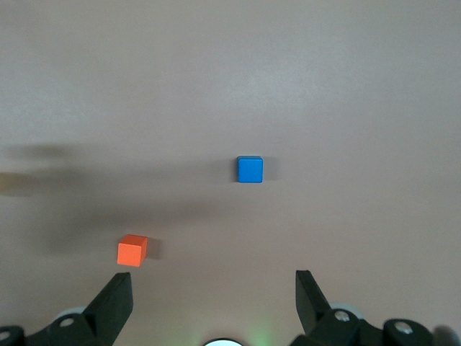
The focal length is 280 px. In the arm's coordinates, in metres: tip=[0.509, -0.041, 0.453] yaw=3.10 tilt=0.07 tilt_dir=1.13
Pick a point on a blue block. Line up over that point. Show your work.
Blue block: at (250, 165)
Spot straight below the gripper: (230, 164)
Error right in the picture ≈ 0.040 m
Error up in the picture ≈ 0.005 m
Picture right, in the arm's axes = (cos(yaw), sin(yaw)) = (cos(3.10), sin(3.10)) = (-0.999, 0.042)
Picture up, in the arm's axes = (-sin(yaw), cos(yaw)) = (-0.042, -0.999)
Move = error right × picture right + error up × picture up = 0.040 × (-0.999, 0.042) + 0.005 × (-0.042, -0.999) = (-0.040, -0.003) m
New position = tip + move = (0.509, -0.041) + (-0.040, -0.003) = (0.469, -0.044) m
Distance to move = √((-0.040)² + (-0.003)²) = 0.040 m
Lined up already (within 0.02 m)? 0.040 ≥ 0.02, so no
